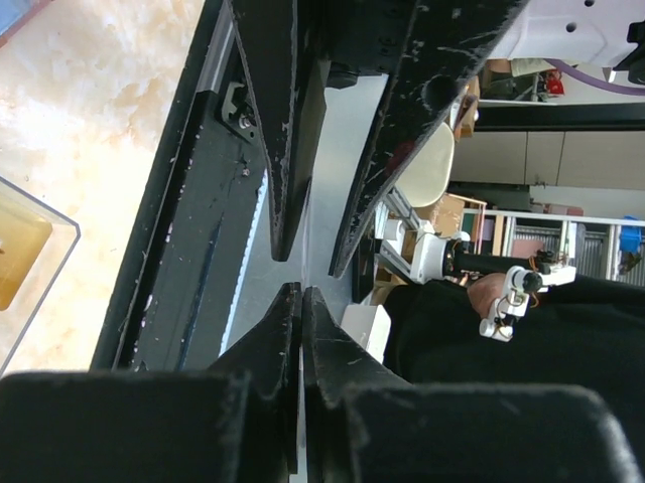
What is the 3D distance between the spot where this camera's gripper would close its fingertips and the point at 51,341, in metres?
0.244

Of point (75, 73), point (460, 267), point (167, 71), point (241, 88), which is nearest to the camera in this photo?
point (75, 73)

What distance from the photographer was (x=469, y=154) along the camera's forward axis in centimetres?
461.4

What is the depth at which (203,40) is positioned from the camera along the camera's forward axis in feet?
1.319

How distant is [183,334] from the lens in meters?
0.419

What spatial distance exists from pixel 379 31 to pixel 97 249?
277mm

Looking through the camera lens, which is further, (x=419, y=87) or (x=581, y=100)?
(x=581, y=100)

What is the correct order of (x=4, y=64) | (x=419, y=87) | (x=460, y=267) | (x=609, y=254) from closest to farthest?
(x=419, y=87) < (x=4, y=64) < (x=460, y=267) < (x=609, y=254)

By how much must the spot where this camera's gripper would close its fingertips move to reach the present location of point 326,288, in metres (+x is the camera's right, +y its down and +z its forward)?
(0.012, 0.056, 0.554)

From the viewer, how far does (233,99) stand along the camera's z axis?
0.436 m

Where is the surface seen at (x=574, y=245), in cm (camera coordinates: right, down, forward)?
(236.5, 3.3, 419.2)

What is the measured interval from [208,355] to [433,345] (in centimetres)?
69.5

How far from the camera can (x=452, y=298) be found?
41.70 inches

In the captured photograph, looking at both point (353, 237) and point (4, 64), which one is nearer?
point (353, 237)

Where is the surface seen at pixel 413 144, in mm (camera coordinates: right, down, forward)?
(25, -27, 120)

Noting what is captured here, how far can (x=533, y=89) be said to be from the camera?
433.9 cm

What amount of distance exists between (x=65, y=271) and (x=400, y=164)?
0.275m

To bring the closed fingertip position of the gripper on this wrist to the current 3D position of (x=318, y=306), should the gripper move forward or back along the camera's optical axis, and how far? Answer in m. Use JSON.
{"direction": "back", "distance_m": 0.030}

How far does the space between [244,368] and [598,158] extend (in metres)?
4.926

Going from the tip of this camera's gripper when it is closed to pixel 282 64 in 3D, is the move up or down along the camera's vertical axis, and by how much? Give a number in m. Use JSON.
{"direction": "up", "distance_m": 0.065}

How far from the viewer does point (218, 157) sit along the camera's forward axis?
436 millimetres

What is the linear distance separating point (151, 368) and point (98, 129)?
0.212m

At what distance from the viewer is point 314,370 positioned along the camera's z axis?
7.7 centimetres

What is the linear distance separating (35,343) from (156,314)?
0.109 m

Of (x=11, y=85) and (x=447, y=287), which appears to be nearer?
(x=11, y=85)

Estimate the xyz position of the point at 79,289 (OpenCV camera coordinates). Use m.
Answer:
(-0.181, 0.036, 0.313)

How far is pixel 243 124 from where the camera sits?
451mm
